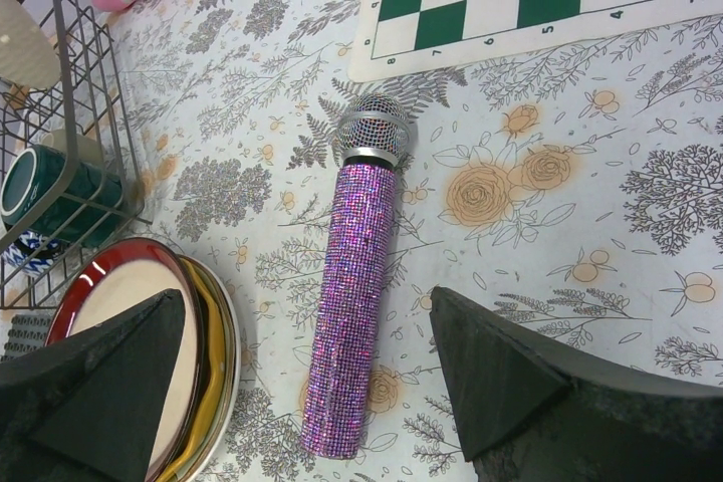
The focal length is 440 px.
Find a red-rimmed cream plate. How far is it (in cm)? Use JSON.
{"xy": [134, 270], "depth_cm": 36.6}
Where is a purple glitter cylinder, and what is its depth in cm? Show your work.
Location: (362, 215)
Edges: (319, 307), (378, 315)
Apparent size = sqrt((378 - 319)**2 + (315 - 307)**2) = 60 px
Actual size ~ 3.7 cm
Depth = focal length * actual size / apparent size = 440 * 3.7 / 60 = 27.1 cm
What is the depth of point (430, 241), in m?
0.289
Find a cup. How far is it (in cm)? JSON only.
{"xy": [36, 168], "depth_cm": 39.4}
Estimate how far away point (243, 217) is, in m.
0.389
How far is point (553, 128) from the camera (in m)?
0.266
